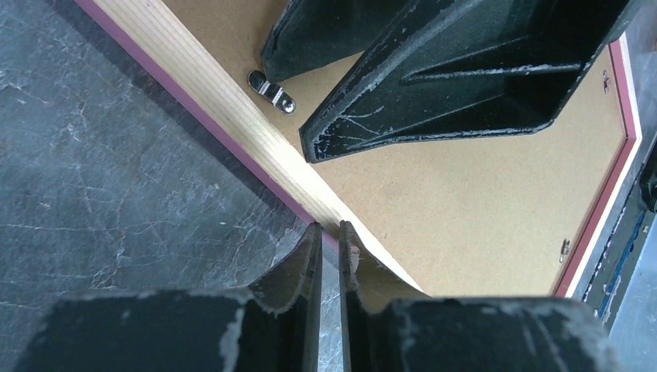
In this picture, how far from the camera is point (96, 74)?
Depth: 110 millimetres.
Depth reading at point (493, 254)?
Its depth is about 244 millimetres.
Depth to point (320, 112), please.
It's roughly 96 millimetres from the lens.
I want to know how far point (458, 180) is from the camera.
About 209 millimetres.
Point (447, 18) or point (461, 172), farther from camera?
Point (461, 172) is the more distant one.
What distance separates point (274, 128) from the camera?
It's roughly 131 millimetres from the lens.
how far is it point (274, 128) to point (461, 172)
That's roughly 131 millimetres.
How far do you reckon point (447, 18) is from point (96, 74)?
About 110 millimetres, straight-line.
